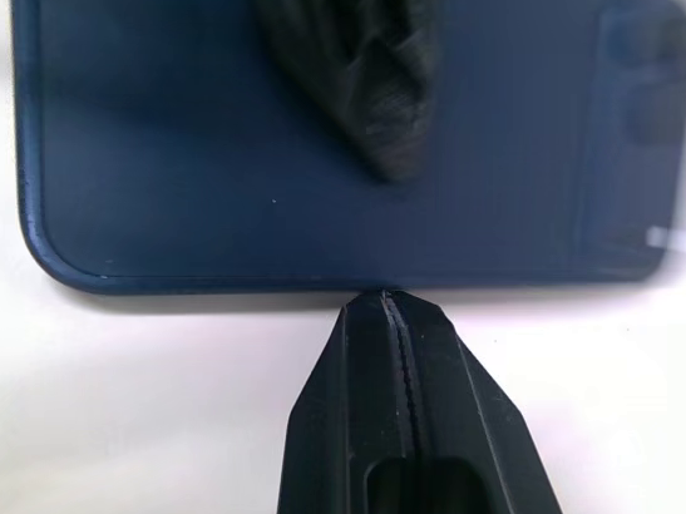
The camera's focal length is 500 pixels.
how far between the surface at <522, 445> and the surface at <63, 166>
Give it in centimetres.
I get 7.7 centimetres.
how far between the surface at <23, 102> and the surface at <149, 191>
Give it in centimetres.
I get 2.3 centimetres.
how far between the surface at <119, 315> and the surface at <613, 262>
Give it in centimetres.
I get 11.8 centimetres.
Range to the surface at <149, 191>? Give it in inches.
I'd estimate 3.2 inches.
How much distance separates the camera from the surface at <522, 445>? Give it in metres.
About 0.060 metres from the camera.
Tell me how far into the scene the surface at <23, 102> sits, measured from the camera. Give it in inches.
About 3.0 inches.
